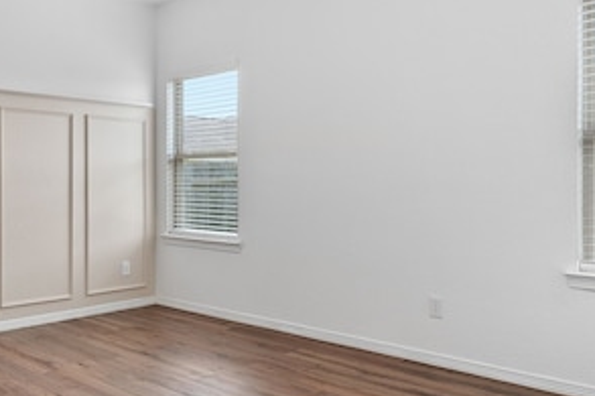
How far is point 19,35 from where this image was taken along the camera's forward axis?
4448mm

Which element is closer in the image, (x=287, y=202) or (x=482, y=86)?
(x=482, y=86)

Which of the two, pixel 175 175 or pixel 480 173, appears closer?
pixel 480 173

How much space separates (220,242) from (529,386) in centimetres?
250

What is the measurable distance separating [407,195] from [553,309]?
1.05 meters

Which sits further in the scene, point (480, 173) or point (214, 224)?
point (214, 224)

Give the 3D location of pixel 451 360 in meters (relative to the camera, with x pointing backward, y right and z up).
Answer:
(-3.87, 0.91, -1.00)

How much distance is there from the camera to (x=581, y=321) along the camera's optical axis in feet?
11.3

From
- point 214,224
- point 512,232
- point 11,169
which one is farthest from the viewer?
point 214,224

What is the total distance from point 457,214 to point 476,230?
0.14 metres

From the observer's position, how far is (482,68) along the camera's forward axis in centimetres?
376

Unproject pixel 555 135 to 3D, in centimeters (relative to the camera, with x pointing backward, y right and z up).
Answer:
(-353, 136, 34)

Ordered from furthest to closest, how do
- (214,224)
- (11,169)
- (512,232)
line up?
(214,224)
(11,169)
(512,232)

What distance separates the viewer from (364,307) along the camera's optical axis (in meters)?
4.22

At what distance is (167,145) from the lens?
5.51m

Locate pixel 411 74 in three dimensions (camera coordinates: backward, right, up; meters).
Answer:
(-4.02, 0.70, 0.80)

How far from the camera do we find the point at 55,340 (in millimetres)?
4136

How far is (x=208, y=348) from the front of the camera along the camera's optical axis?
4.11 metres

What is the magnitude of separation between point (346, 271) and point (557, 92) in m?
1.71

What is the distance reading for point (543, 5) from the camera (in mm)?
3547

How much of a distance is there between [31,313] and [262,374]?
2168 millimetres

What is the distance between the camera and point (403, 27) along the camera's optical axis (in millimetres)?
4051

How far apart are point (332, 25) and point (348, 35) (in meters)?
0.17
